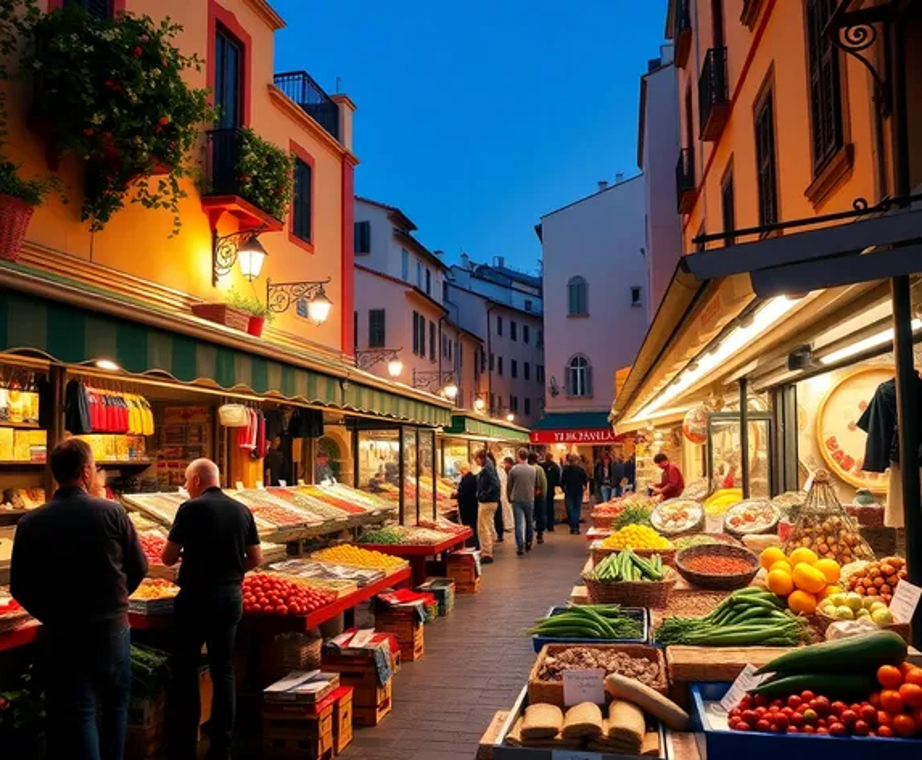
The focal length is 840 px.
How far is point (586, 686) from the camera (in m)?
3.334
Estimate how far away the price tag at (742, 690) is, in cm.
317.2
